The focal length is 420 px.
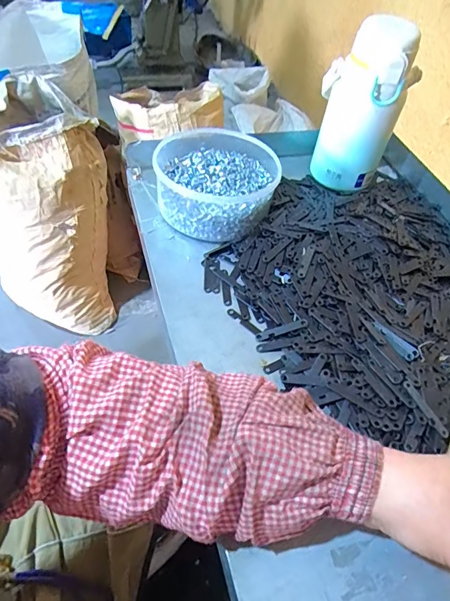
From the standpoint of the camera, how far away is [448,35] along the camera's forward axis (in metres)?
1.431

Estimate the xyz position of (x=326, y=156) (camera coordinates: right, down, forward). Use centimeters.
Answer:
(13.9, -19.8, 57.4)

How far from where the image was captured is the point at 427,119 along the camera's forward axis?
60.32 inches

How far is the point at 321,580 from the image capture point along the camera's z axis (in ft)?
0.930

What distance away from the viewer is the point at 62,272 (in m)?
1.237

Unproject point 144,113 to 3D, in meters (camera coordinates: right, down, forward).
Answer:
(-0.223, -0.520, 1.165)

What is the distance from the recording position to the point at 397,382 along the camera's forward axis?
1.188 ft

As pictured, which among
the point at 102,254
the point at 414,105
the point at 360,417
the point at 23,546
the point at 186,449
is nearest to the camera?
the point at 186,449

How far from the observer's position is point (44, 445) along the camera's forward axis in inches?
10.03

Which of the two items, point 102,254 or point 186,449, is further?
point 102,254

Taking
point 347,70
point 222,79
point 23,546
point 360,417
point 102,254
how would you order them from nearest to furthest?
point 360,417 < point 23,546 < point 347,70 < point 102,254 < point 222,79

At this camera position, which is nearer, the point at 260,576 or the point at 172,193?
the point at 260,576

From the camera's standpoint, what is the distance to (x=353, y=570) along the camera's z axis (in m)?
0.291

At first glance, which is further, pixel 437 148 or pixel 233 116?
pixel 233 116

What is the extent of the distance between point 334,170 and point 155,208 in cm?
25.0

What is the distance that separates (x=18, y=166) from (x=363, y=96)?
0.915 metres

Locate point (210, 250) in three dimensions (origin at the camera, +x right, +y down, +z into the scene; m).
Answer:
(-0.018, -0.058, 0.490)

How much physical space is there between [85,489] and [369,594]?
20.3cm

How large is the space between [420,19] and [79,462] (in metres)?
1.863

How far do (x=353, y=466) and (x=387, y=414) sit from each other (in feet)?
0.343

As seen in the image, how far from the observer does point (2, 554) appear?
16.20 inches

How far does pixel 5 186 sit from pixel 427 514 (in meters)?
1.113

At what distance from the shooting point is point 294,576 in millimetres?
284
